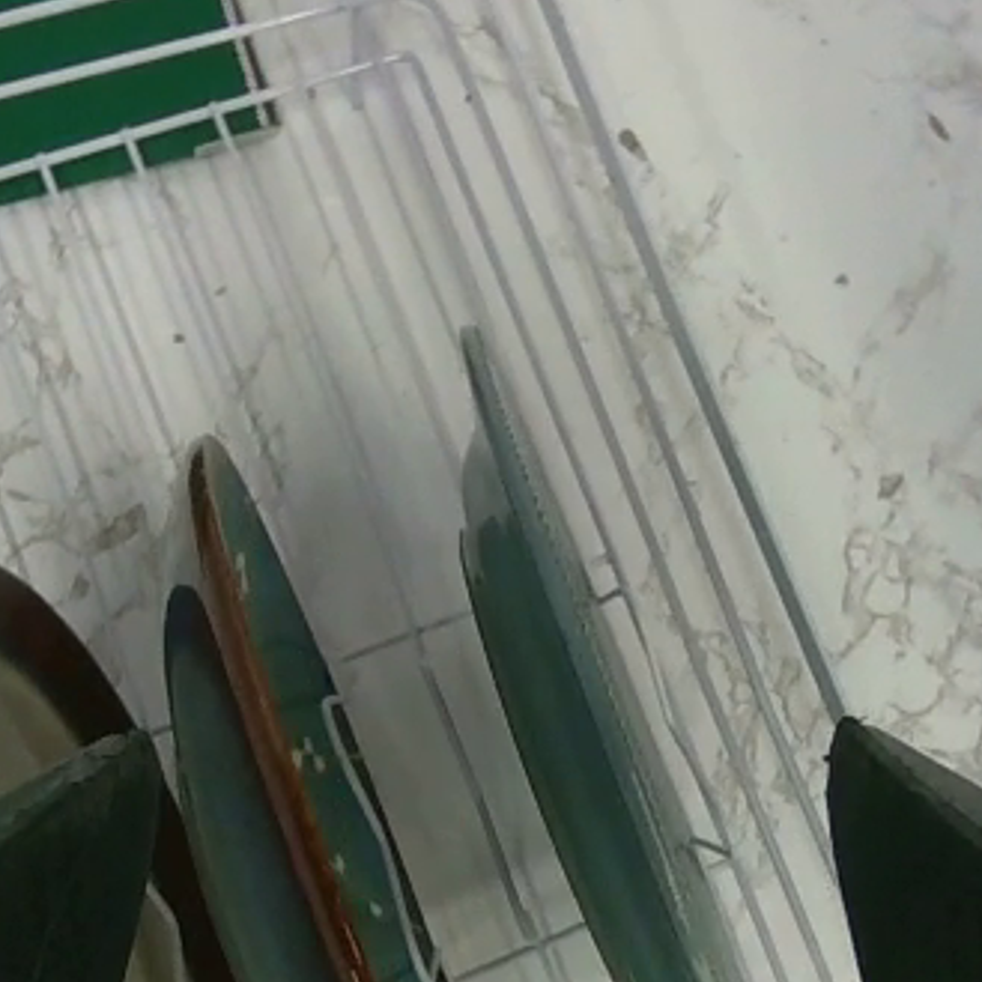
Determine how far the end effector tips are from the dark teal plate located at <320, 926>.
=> 4.6 cm.
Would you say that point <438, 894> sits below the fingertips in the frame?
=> Yes.
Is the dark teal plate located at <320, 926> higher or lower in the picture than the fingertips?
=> Lower.
